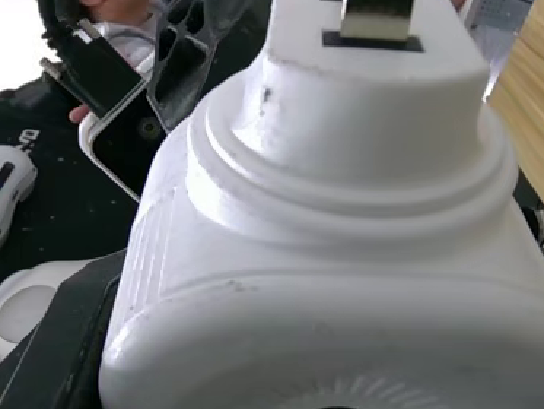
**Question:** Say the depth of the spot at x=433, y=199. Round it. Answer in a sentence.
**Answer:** It's 2 inches away.

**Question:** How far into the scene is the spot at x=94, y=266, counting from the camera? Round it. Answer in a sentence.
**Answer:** I'd estimate 3 inches.

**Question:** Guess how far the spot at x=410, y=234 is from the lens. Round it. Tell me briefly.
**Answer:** 2 inches or so.

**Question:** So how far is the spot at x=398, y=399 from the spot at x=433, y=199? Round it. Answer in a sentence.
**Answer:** It's about 1 inch.

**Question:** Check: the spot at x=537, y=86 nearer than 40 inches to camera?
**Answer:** Yes

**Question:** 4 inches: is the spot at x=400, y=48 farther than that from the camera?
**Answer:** No

